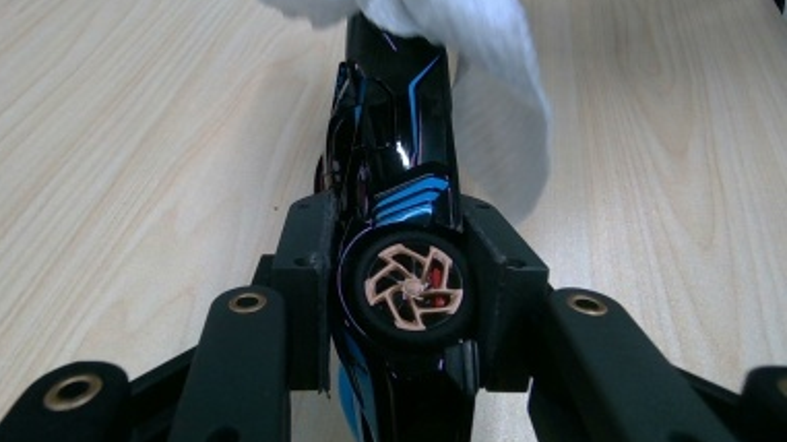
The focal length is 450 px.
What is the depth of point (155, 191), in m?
0.179
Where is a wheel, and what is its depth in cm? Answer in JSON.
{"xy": [412, 294], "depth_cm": 7.8}
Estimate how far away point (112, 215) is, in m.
0.173
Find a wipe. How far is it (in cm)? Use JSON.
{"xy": [426, 1], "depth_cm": 10.4}
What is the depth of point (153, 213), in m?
0.172
